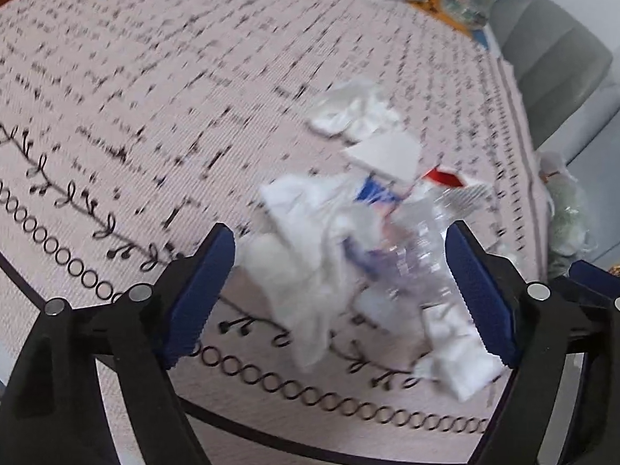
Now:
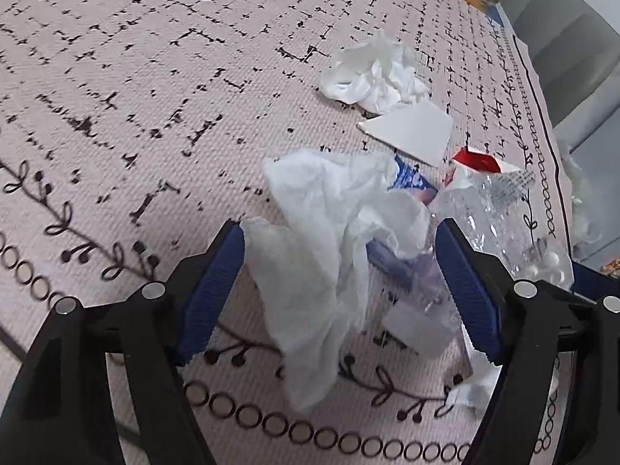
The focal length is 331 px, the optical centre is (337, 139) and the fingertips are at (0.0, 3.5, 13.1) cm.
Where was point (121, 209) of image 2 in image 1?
[154, 219]
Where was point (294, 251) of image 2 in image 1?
[287, 249]
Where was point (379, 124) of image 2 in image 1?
[357, 151]
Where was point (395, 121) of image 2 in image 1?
[370, 148]
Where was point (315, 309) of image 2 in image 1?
[303, 296]
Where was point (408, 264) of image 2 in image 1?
[374, 261]
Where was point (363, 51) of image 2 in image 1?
[344, 91]
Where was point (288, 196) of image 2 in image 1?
[280, 208]
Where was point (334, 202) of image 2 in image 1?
[317, 212]
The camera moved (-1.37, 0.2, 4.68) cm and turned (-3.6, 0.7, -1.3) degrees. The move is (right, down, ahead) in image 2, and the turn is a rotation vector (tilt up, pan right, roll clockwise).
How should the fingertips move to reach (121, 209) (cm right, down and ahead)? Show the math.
Match in image 1: (154, 219)
Lens distortion: too large to triangulate
Estimated depth ~ 12.1 cm
Right of the camera ~ -9.6 cm
Down from the camera ~ 3.1 cm
Offset = (right, down, depth) - fingertips = (-9.6, 3.1, 12.1) - (0.0, 3.5, 13.1) = (-9.6, -0.4, -1.0) cm
Between the fingers? no
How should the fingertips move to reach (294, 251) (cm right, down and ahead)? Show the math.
Match in image 1: (287, 249)
Lens distortion: small
With the camera's turn undone = (287, 249) rotated by (3.6, -0.7, 1.3) degrees = (282, 225)
Disparity in y = 225 - 251 = -26 px
Pixels from centre = 225 - 139 = 86 px
Depth = (focal length * move down - pixels from centre * move ahead) / disparity = (331 * 0.2 - 86 * 4.68) / (-26) = (66.2 - 402.48) / (-26) = -336.28 / (-26) = 12.9 cm
Right of the camera ~ -1.8 cm
Down from the camera ~ 4.6 cm
Offset = (right, down, depth) - fingertips = (-1.8, 4.6, 12.9) - (0.0, 3.5, 13.1) = (-1.8, 1.1, -0.2) cm
Between the fingers? maybe
